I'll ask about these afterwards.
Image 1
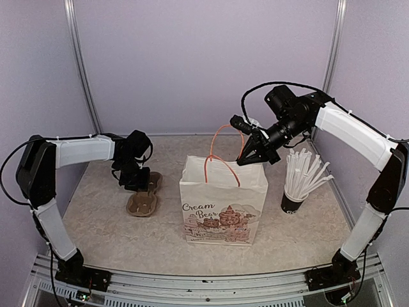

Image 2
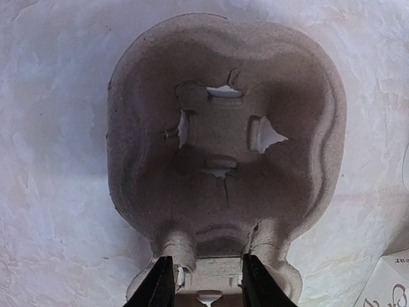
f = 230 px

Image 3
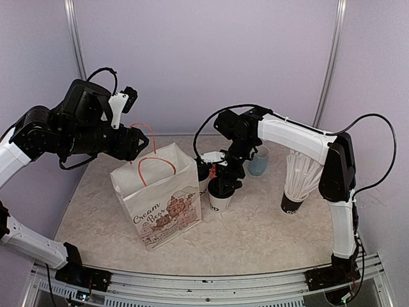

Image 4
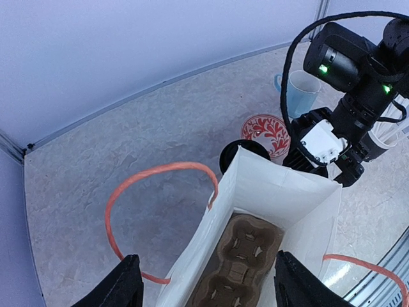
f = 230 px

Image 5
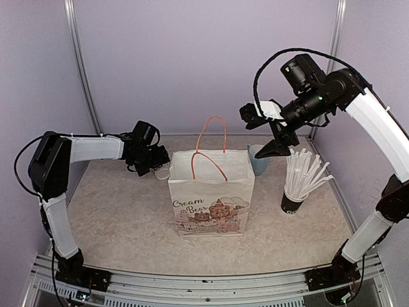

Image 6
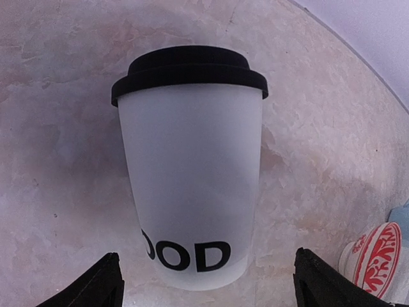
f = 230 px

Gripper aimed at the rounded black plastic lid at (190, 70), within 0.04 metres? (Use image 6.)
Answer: no
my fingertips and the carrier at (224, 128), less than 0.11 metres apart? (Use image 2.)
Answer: yes
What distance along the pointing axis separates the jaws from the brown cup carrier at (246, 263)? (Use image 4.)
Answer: 0.188 metres
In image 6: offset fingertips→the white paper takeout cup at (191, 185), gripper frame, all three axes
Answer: 0.007 metres left, 0.035 metres up, 0.015 metres forward
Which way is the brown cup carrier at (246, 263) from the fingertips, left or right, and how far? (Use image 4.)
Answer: 0.075 metres right
